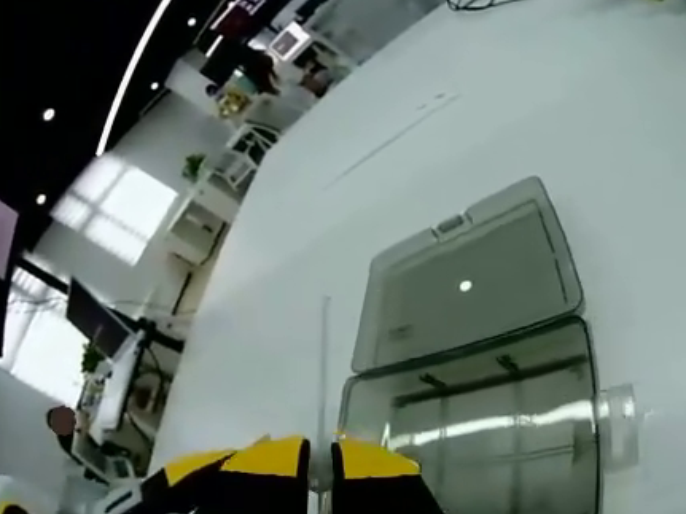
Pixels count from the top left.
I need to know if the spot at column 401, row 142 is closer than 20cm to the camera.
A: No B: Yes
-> A: No
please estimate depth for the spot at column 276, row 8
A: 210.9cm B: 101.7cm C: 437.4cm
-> A: 210.9cm
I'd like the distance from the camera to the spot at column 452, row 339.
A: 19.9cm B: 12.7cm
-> A: 19.9cm
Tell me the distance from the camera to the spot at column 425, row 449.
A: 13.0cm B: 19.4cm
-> B: 19.4cm
